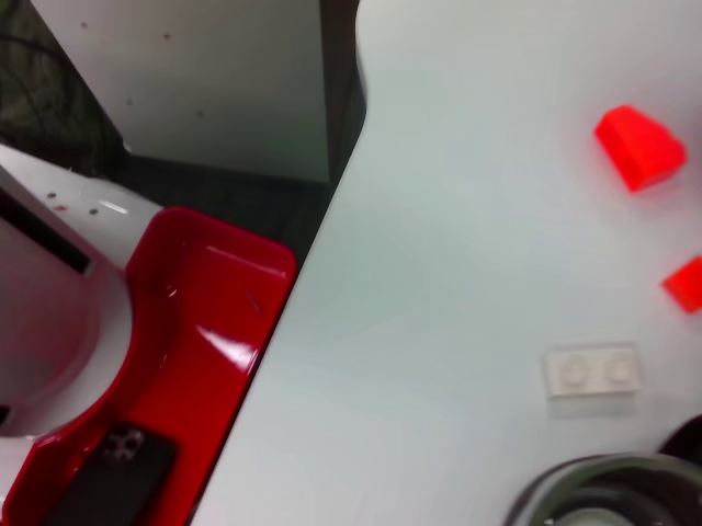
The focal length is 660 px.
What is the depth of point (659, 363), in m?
0.257
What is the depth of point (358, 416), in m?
0.253
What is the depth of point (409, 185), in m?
0.283
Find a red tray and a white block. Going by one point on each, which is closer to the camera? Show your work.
Red tray: at (211, 284), depth ≈ 79.9 cm
White block: at (603, 367), depth ≈ 25.6 cm
Comparison: 25.6 < 79.9
Answer: white block
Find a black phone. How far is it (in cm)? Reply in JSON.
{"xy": [113, 487], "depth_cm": 68.6}
